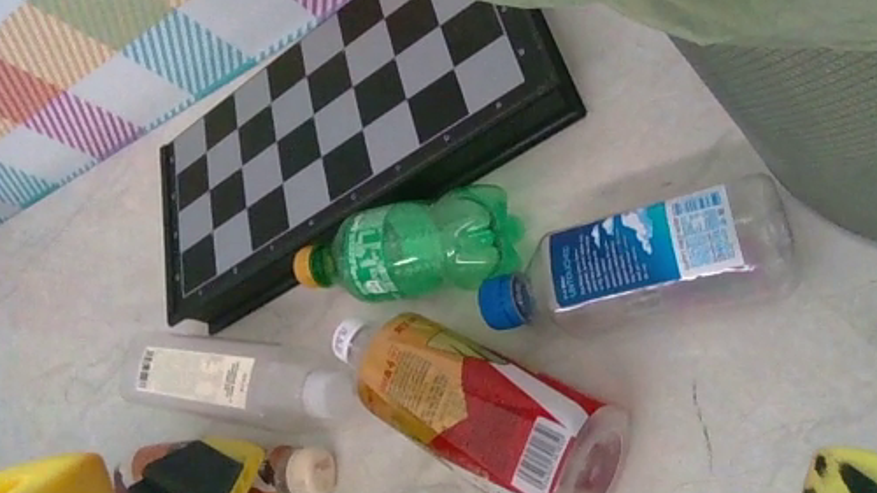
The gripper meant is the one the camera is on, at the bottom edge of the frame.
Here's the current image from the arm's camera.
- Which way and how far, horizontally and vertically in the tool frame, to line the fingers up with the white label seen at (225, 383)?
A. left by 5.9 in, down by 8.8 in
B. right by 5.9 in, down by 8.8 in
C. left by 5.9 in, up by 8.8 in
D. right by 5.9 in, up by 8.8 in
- A
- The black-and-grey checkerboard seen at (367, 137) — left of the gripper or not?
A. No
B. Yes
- B
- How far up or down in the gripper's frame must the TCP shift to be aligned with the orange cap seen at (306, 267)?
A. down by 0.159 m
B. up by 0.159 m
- A
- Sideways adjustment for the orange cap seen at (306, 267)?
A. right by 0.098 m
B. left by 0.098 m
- B
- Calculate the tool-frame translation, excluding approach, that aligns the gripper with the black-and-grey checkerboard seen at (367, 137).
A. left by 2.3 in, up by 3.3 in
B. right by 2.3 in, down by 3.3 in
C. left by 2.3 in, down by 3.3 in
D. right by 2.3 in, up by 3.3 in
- C
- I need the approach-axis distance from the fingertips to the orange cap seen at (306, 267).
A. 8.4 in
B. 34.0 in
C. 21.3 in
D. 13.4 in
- D
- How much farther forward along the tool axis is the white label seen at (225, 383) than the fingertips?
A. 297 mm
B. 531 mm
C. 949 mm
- A
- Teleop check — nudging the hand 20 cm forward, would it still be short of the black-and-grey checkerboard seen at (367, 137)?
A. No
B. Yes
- B
